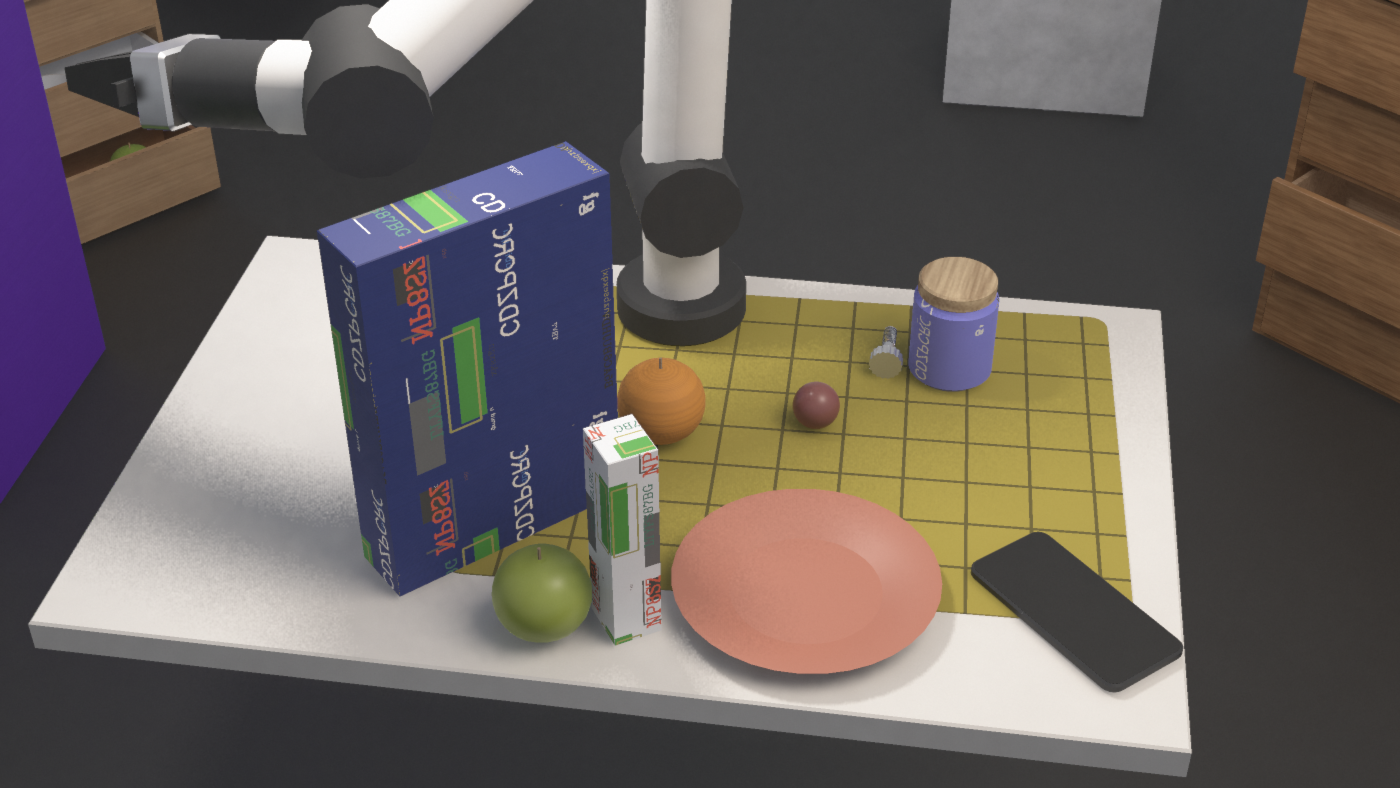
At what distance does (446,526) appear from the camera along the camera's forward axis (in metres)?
1.433

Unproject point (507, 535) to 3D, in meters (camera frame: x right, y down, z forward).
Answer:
(-0.150, 0.110, 1.479)

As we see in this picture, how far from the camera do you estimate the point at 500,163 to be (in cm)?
332.7

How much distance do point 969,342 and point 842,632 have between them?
32.2 cm

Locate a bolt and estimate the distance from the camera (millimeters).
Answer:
[886,356], 1644 millimeters

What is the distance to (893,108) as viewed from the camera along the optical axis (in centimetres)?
348.1

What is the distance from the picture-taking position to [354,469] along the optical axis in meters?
1.417

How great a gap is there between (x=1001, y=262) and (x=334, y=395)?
165.7 centimetres

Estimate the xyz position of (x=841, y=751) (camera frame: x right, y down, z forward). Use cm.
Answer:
(16.7, 42.2, 224.7)

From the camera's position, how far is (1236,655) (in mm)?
2372

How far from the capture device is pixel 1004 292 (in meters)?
3.008

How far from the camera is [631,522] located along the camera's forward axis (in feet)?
4.385

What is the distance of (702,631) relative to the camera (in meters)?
1.386

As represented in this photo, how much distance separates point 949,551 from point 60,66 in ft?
7.269

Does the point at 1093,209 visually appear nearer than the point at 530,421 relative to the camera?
No

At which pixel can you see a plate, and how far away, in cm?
(806, 581), 144.8 cm

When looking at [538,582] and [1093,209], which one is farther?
[1093,209]

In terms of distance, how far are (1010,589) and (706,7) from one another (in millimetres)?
519

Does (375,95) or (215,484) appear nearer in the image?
(375,95)
